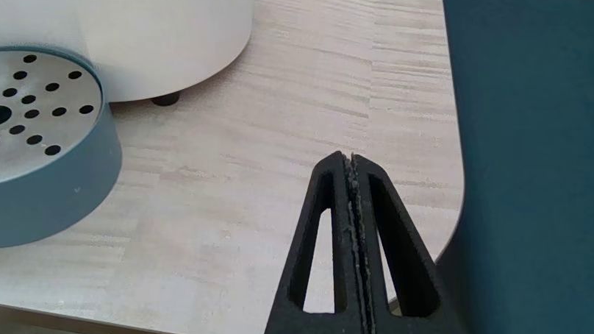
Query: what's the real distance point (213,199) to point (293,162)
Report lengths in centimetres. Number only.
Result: 6.1
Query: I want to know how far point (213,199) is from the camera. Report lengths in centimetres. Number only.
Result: 29.4
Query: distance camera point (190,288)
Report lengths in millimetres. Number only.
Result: 252
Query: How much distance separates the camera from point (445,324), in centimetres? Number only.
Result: 7.7
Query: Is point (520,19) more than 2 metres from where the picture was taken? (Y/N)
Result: N
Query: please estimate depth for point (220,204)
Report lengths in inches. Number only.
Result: 11.5
